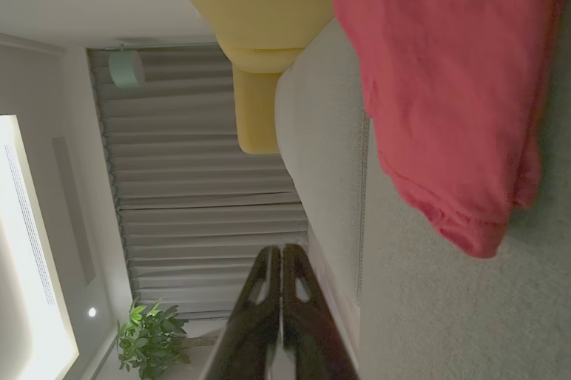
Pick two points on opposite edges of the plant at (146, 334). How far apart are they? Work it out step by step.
Physical size ≈ 64.5 cm
Endpoints: (130, 314), (173, 366)
Apparent size = sqrt((173 - 130)^2 + (366 - 314)^2) = 67 px
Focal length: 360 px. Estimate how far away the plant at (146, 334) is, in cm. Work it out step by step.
Distance = focal length * physical size / apparent size = 360 * 64.5 / 67 = 346.6 cm
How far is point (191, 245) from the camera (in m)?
4.039
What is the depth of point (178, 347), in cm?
364.1
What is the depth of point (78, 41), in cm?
299.4
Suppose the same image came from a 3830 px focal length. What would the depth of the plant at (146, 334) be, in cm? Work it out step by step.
Distance = focal length * physical size / apparent size = 3830 * 64.5 / 67 = 3687.1 cm
